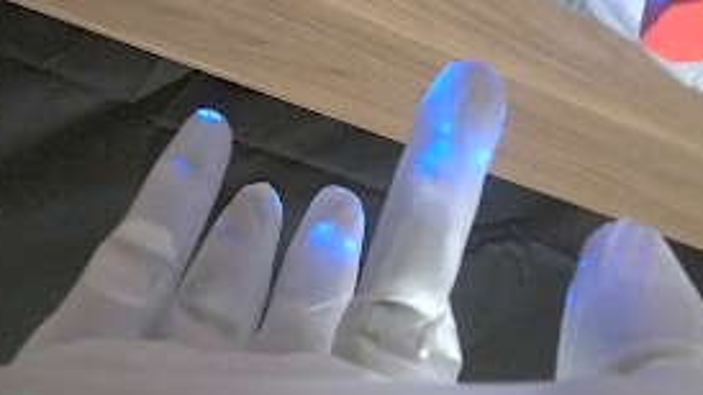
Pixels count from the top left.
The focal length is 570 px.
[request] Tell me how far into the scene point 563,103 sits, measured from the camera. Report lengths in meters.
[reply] Roughly 0.504 meters.
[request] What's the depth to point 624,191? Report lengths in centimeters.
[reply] Roughly 61.7 centimeters.
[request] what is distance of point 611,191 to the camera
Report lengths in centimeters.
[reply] Roughly 62.3 centimeters.
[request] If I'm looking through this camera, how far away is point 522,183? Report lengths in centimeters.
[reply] Roughly 65.9 centimeters.
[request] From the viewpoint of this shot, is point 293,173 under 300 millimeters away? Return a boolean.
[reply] False
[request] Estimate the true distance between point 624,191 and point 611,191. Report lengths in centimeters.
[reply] Roughly 1.2 centimeters.
